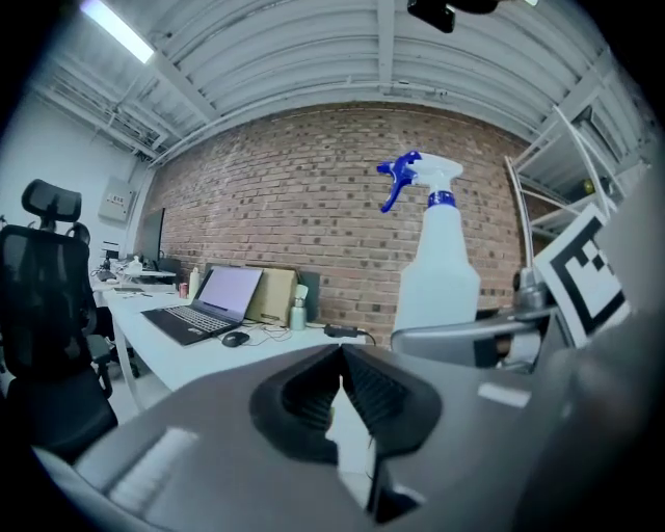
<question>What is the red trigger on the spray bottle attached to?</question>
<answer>The trigger is blue, and it's attached to a white spray head.</answer>
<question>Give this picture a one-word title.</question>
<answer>Workspace</answer>
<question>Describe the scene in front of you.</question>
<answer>A fisheye view shows a room with a brick wall and a white beamed ceiling, with dark gripper fingers in the foreground. A white desk holds an open laptop, a mouse and some cables, with a black office chair to its left. On the right are a white spray bottle with a blue trigger, a black-and-white marker board and a white shelving rack.</answer>
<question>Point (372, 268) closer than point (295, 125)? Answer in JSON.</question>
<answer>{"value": true}</answer>
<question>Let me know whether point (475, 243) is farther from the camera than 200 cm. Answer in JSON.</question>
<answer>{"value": false}</answer>
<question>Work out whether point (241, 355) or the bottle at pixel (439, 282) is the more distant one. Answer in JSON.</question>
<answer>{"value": "point (241, 355)"}</answer>
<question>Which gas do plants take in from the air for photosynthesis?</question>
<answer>Carbon dioxide</answer>
